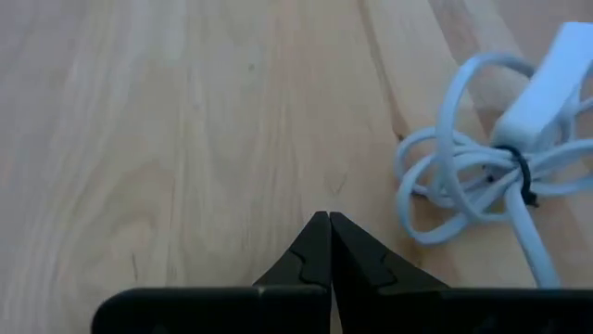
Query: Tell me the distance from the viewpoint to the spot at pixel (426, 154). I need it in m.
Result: ~0.13 metres
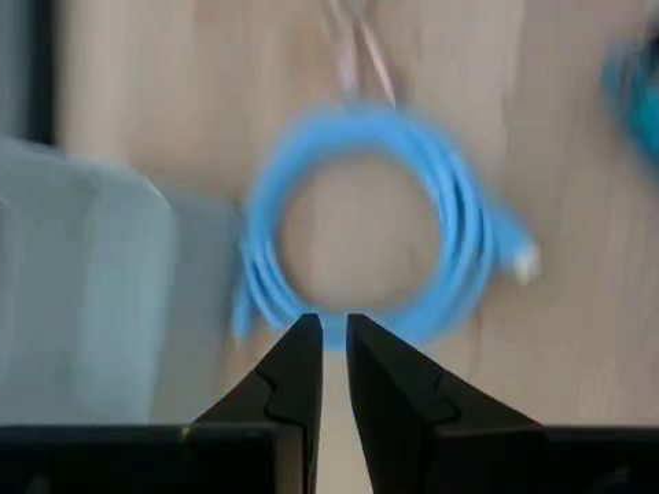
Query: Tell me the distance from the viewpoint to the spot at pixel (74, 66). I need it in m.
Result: ~0.29 metres
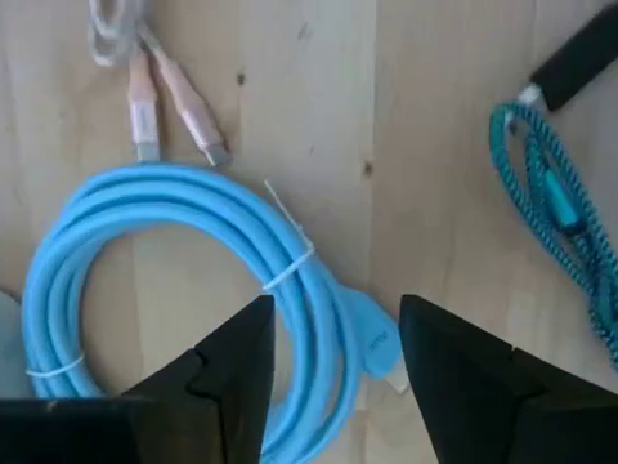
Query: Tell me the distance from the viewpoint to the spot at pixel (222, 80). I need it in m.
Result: ~0.15 metres
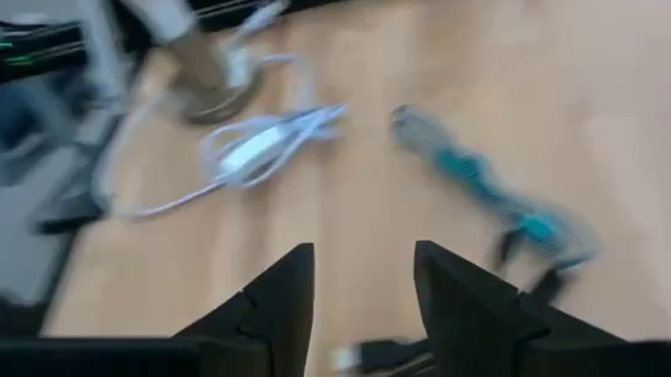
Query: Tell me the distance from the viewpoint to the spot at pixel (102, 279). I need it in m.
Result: ~0.32 metres
